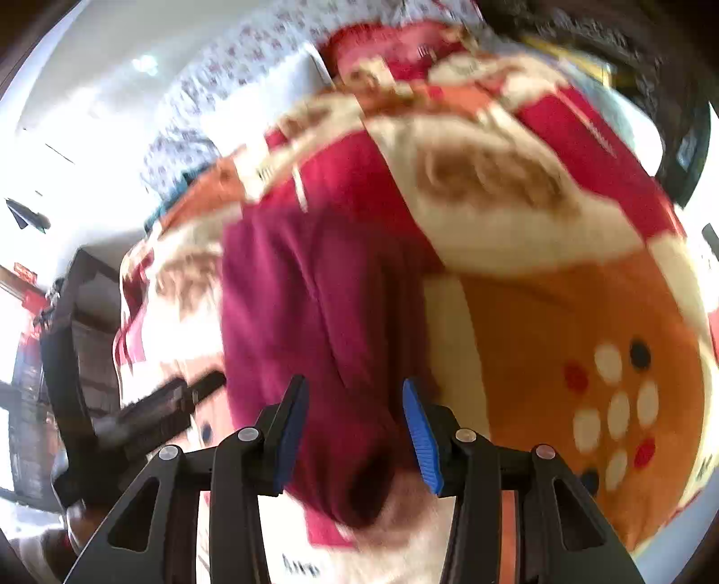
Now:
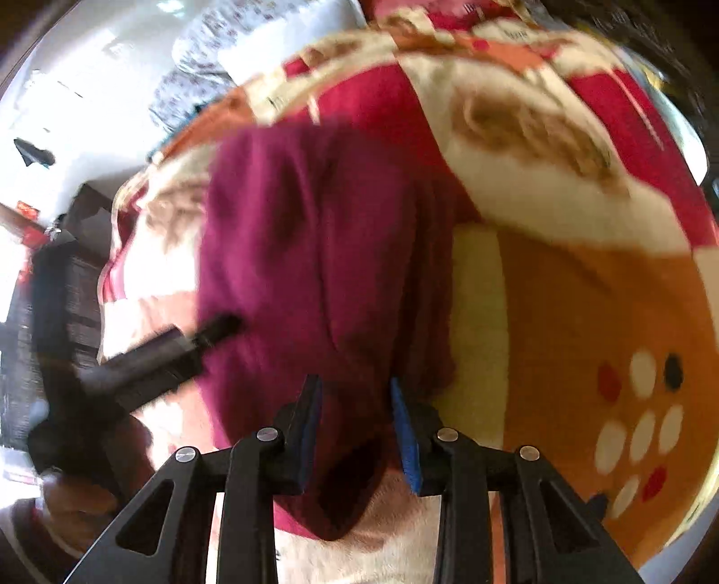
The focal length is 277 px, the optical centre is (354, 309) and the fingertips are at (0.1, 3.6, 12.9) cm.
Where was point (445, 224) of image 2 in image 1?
[412, 282]
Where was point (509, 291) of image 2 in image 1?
[475, 323]
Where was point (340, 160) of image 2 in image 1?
[324, 239]
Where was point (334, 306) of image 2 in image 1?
[335, 353]
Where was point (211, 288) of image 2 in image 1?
[235, 352]
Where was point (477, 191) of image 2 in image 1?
[441, 243]
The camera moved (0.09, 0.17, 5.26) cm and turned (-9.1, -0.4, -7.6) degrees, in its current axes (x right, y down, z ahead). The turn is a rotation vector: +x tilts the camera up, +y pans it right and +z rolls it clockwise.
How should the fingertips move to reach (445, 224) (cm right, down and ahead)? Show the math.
In image 1: (412, 282)
Lens distortion: too large to triangulate
Estimated depth ~ 15.1 cm
Right of the camera ~ 5.3 cm
Down from the camera ~ -5.0 cm
Offset = (right, down, depth) - fingertips = (5.3, -5.0, 15.1) - (0.1, 3.6, 12.9) = (5.2, -8.6, 2.2) cm
Would closing now pinch that exact spot? no
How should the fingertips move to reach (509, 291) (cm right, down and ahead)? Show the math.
In image 1: (475, 323)
Lens distortion: too large to triangulate
Estimated depth ~ 15.8 cm
Right of the camera ~ 10.0 cm
Down from the camera ~ -1.2 cm
Offset = (right, down, depth) - fingertips = (10.0, -1.2, 15.8) - (0.1, 3.6, 12.9) = (9.9, -4.8, 2.9) cm
Would closing now pinch that exact spot? no
